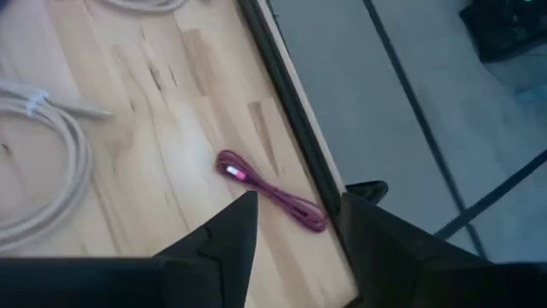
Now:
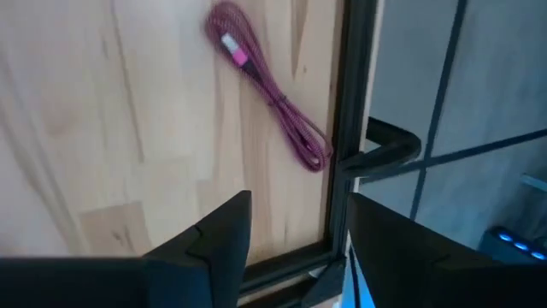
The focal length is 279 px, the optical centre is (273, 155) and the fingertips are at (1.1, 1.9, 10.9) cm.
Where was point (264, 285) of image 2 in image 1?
out of view
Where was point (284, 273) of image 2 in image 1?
out of view
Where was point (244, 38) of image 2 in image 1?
[240, 165]
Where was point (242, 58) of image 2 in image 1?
[242, 176]
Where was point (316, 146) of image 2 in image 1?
[314, 214]
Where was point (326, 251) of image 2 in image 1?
[359, 302]
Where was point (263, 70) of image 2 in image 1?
[257, 178]
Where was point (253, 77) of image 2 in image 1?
[252, 184]
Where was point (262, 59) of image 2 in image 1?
[254, 172]
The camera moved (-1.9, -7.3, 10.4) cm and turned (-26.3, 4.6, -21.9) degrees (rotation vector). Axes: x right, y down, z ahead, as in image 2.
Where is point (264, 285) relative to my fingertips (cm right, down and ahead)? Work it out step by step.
In image 1: out of view, so can't triangulate
Estimated depth ~ 29.9 cm
Right of the camera = (x - centre x) * depth / focal length = (264 - 273) * 29.9 / 279 = -1.0 cm
Down from the camera = (y - centre y) * depth / focal length = (285 - 155) * 29.9 / 279 = 13.9 cm
From the fingertips = (right, down, depth) - fingertips = (-1.0, 13.9, 29.9) - (1.1, 1.9, 10.9) = (-2.1, 12.0, 19.0) cm
Between the fingers? no
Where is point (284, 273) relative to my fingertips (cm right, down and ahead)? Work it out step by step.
In image 1: out of view, so can't triangulate
Estimated depth ~ 30.7 cm
Right of the camera = (x - centre x) * depth / focal length = (284 - 273) * 30.7 / 279 = 1.2 cm
Down from the camera = (y - centre y) * depth / focal length = (273 - 155) * 30.7 / 279 = 13.0 cm
From the fingertips = (right, down, depth) - fingertips = (1.2, 13.0, 30.7) - (1.1, 1.9, 10.9) = (0.1, 11.1, 19.8) cm
Between the fingers? no
